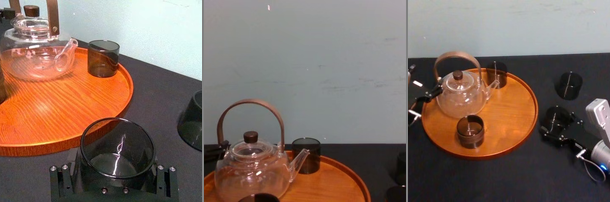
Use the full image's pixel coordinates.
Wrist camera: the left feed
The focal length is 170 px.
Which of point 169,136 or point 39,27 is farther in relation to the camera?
point 39,27

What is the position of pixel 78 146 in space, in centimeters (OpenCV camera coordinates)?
(-2.8, 5.7, 20.8)

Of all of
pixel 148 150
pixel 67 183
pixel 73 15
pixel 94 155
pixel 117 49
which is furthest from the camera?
pixel 73 15

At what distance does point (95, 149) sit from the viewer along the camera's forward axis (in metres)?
0.186

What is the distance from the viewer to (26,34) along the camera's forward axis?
0.288 metres

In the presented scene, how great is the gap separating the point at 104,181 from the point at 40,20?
29.2cm

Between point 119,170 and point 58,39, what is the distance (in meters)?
0.245

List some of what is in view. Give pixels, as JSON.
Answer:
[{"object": "smoky glass", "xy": [117, 152]}]

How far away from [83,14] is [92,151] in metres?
0.480

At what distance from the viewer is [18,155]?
190mm

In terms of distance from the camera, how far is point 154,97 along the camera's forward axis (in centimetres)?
31.2

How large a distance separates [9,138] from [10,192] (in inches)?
2.67

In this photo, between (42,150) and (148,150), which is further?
(42,150)

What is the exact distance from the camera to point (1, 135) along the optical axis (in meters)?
0.210

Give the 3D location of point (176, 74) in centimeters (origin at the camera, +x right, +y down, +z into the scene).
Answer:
(18.5, -6.5, 40.1)

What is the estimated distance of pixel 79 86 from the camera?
31.9cm

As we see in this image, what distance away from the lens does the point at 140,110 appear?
0.277 meters

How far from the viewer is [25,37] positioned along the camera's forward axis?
0.946ft
